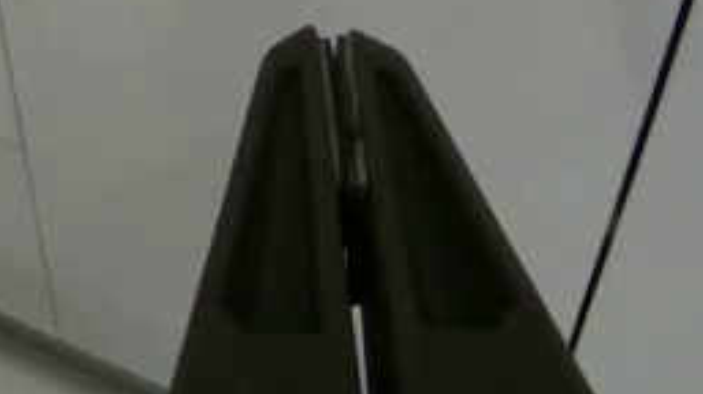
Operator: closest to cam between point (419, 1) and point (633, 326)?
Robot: point (419, 1)
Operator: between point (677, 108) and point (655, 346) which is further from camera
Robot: point (655, 346)
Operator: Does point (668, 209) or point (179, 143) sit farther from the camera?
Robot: point (179, 143)
